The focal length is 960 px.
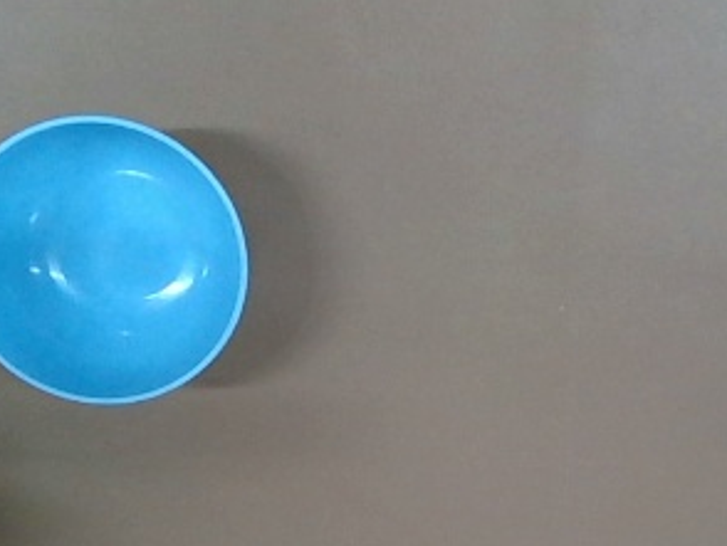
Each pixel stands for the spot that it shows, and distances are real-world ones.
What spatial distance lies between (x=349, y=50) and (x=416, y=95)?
0.040 m

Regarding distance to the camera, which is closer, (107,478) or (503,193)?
(503,193)

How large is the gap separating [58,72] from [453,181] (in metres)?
0.204

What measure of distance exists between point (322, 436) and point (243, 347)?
0.211ft

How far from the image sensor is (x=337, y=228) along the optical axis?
503mm

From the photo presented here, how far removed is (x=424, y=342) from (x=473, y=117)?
12.1 centimetres

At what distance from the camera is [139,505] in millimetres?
535

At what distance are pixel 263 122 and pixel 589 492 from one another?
0.267 metres

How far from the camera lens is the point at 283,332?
20.23 inches

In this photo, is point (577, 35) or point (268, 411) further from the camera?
point (268, 411)

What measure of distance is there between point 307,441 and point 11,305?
164mm

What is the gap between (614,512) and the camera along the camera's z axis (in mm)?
524

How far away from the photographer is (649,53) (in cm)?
47.9

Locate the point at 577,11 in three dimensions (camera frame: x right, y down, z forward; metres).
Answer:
(0.108, -0.132, 0.477)

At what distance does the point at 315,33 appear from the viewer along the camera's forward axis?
0.486 meters

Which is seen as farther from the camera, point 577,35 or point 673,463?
point 673,463

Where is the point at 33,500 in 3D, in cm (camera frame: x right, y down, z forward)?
(-17.8, 12.4, 53.7)

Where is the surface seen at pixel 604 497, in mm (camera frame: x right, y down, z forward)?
(135, 126, 522)

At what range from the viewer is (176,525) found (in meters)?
0.536

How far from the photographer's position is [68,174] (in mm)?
481

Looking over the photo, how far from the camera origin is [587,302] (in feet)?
1.651
